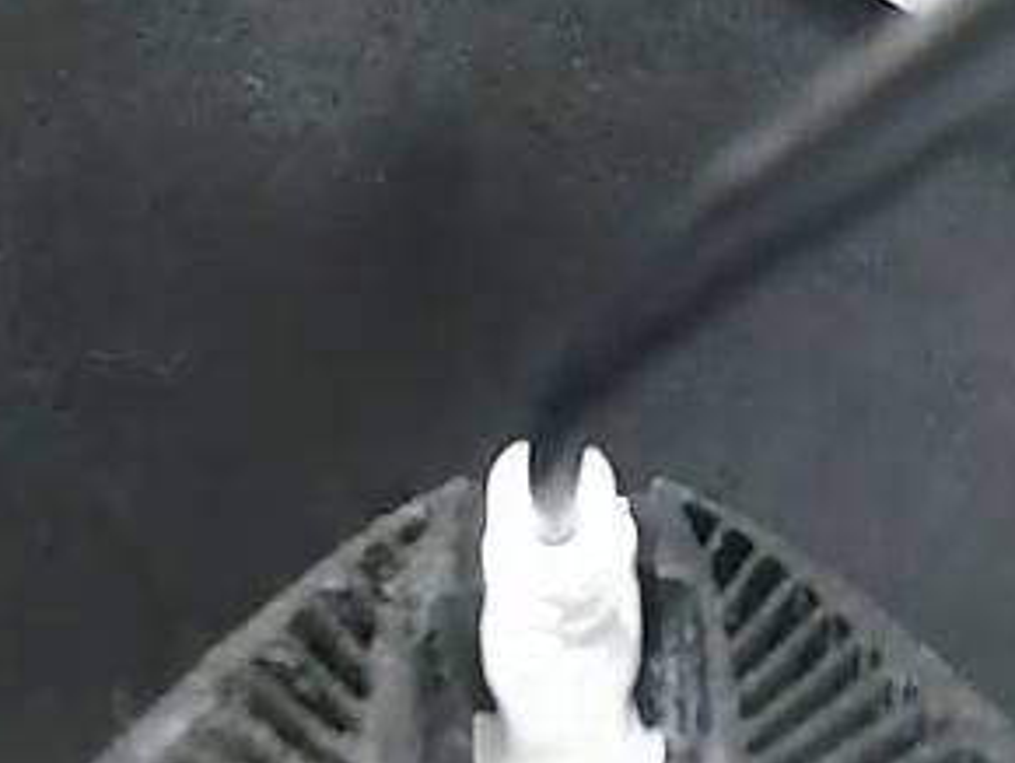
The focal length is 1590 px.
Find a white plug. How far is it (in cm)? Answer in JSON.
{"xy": [561, 705], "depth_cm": 12.5}
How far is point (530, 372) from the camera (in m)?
0.232
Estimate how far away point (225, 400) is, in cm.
22.2
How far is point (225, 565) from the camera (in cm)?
21.6
